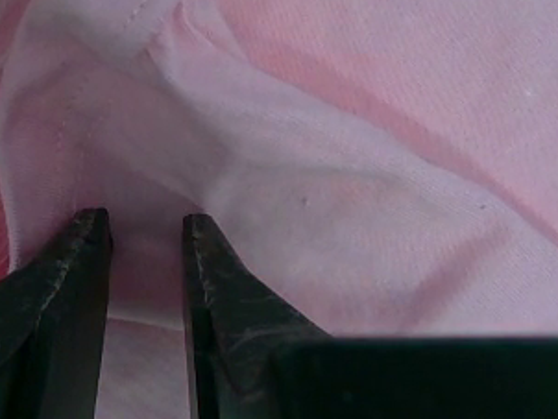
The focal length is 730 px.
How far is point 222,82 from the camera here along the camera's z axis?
14.7 cm

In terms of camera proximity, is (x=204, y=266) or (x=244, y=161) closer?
(x=204, y=266)

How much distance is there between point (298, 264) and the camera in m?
0.157

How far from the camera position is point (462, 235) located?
0.161m

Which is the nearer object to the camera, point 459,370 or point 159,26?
point 459,370

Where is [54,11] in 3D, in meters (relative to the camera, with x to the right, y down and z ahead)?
(-0.045, -0.040, 0.139)

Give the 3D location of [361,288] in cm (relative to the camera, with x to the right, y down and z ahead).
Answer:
(1.7, 1.7, 16.0)

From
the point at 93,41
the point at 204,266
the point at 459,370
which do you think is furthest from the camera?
the point at 93,41

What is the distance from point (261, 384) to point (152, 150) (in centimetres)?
11.0

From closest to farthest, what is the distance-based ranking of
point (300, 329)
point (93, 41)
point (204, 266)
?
point (300, 329), point (204, 266), point (93, 41)

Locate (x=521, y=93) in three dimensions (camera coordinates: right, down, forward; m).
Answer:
(0.051, -0.025, 0.161)

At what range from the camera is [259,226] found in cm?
15.4

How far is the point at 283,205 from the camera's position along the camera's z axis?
0.154 m

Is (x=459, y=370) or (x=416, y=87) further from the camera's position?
(x=416, y=87)

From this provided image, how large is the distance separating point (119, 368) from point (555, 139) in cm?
10.7

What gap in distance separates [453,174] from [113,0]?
0.262 feet

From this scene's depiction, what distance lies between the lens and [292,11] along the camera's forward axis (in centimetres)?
14.9

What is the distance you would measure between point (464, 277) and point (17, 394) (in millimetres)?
110

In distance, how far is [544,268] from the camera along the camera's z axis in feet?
0.550

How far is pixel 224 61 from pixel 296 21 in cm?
1.7

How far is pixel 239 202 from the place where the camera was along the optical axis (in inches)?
5.99

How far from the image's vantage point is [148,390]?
0.535 ft

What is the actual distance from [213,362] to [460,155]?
96 millimetres
